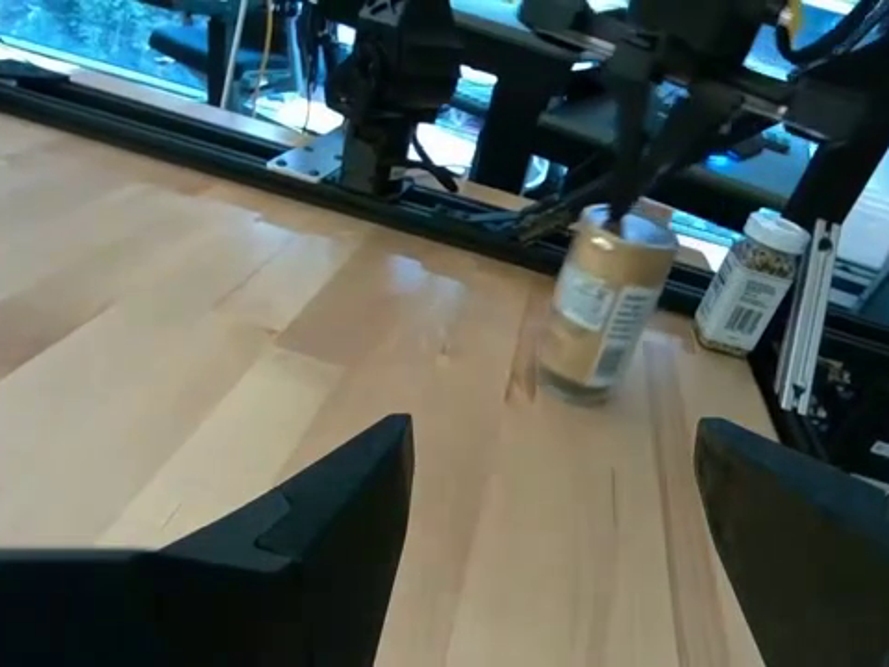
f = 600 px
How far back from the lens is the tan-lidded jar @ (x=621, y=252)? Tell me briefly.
I'd estimate 32.6 centimeters.
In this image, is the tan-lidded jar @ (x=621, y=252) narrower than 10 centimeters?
Yes
